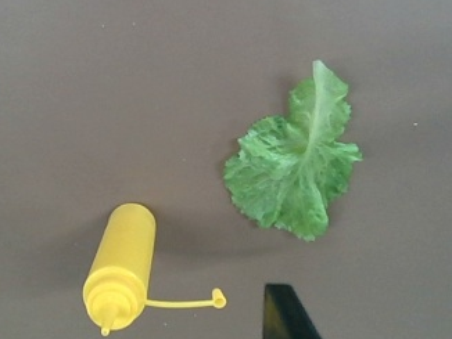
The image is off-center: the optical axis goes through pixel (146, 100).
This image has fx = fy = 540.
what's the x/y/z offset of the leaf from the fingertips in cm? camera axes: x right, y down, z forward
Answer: 14.3, 0.3, 33.3
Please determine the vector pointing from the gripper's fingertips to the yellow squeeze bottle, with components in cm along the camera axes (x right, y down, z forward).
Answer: -1.0, 7.4, 22.2
